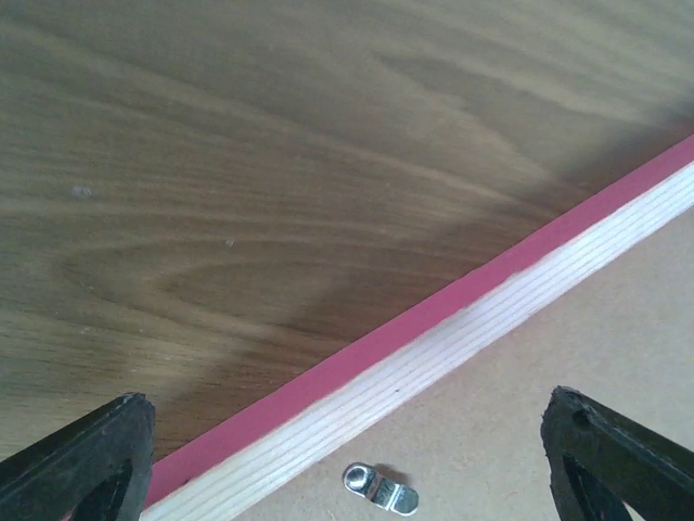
<question>Relative to where the hand is now, is the small metal turn clip at pixel [380, 490] left or right?
A. left B. right</question>
<answer>B</answer>
<question>To center the gripper's aim on the small metal turn clip at pixel [380, 490], which vertical direction in the camera picture?
A. up B. down</question>
<answer>B</answer>
<question>From the fingertips, how far forward (along the gripper axis) is the small metal turn clip at pixel [380, 490]?</question>
<answer>19 mm</answer>
